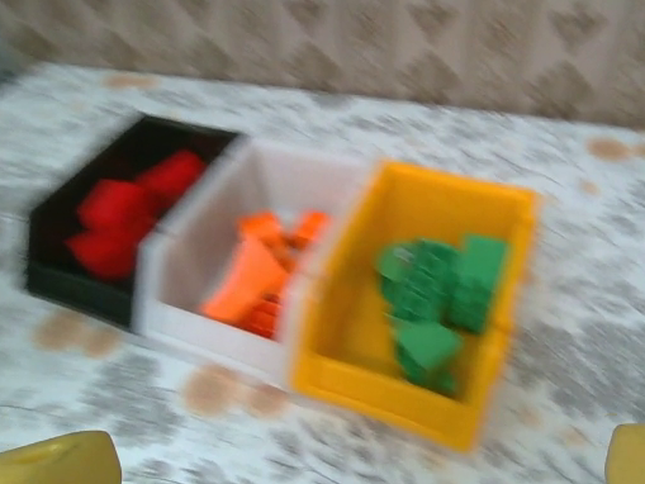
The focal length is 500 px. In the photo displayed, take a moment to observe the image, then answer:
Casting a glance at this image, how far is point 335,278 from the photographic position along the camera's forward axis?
322mm

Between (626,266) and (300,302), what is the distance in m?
0.27

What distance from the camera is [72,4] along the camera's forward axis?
667mm

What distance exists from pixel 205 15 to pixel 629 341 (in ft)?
1.85

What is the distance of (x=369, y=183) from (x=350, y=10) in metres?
0.27

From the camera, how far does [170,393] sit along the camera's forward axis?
356 mm

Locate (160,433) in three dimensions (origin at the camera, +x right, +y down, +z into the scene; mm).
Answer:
(-109, 130, 336)

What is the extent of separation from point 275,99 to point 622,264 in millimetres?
426

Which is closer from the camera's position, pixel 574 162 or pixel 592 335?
pixel 592 335

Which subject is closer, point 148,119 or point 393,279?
point 393,279

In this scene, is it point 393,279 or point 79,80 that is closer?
point 393,279

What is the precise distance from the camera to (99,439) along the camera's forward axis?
0.296 ft

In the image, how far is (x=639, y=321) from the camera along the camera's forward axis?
1.136ft

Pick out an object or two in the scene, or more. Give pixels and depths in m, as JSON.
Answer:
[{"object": "green legos", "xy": [436, 295], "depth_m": 0.327}, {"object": "yellow bin", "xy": [379, 390], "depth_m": 0.292}]

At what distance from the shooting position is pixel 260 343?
32.3cm

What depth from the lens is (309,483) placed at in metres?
0.30

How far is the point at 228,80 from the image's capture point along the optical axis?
0.66 m

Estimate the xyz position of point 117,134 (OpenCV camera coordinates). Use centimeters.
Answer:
(-18.0, -9.4, 45.1)
